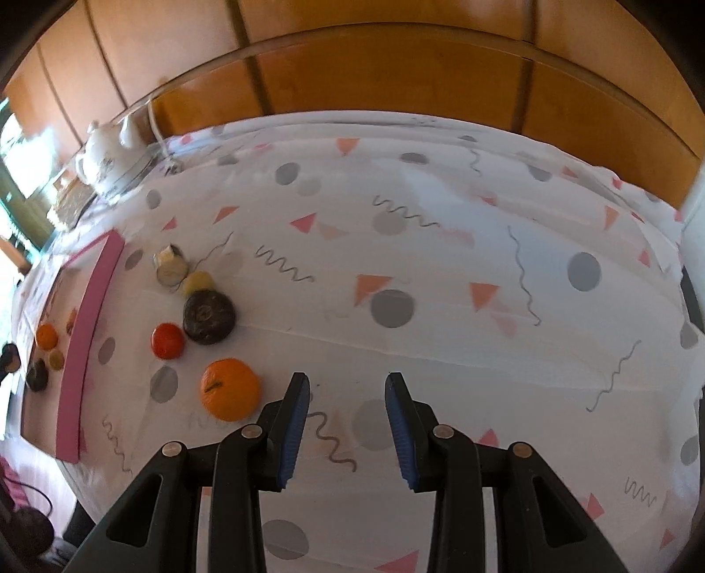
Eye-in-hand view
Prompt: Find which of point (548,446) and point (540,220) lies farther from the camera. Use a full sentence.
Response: Ranking point (548,446) and point (540,220) by depth, the farther comes out as point (540,220).

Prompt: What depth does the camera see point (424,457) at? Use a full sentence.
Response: Point (424,457) lies at roughly 6.8 centimeters from the camera.

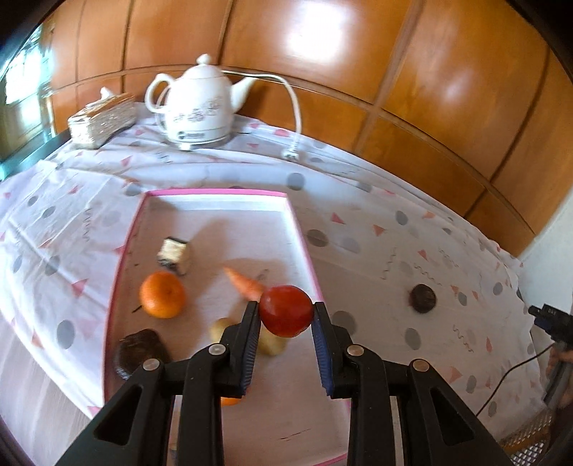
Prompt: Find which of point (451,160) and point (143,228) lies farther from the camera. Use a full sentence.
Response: Ranking point (451,160) and point (143,228) by depth, the farther comes out as point (451,160).

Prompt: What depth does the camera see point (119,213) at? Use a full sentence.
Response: Point (119,213) lies at roughly 23.4 centimeters from the camera.

